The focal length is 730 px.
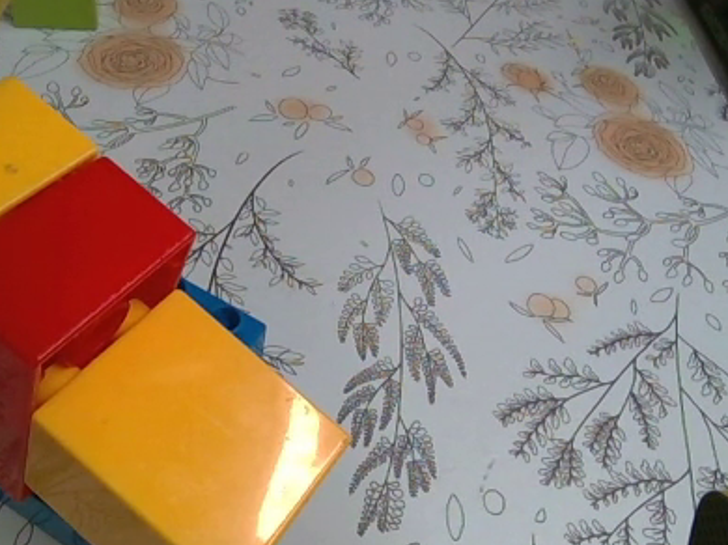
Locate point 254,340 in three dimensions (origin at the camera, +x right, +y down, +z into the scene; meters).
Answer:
(-0.026, 0.016, 0.174)

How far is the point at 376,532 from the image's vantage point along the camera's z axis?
16.9 centimetres

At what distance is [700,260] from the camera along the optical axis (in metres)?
0.256

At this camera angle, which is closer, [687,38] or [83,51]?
[83,51]

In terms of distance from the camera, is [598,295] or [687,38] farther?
[687,38]

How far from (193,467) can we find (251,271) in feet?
0.375

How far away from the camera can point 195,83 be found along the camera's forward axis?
27.0 cm

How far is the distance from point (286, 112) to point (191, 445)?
0.601ft

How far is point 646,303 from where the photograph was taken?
23.7 centimetres

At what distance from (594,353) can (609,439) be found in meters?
0.028

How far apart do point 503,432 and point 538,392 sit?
0.059 ft

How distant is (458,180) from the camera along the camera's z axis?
260mm

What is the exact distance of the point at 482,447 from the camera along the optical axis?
19.0 cm

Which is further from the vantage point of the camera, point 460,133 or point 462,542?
point 460,133

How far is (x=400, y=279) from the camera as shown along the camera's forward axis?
0.733 ft

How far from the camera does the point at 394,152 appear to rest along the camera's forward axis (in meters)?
0.264

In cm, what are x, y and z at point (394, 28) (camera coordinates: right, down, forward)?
(1.3, -10.8, 32.3)

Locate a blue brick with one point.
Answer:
[219, 314]
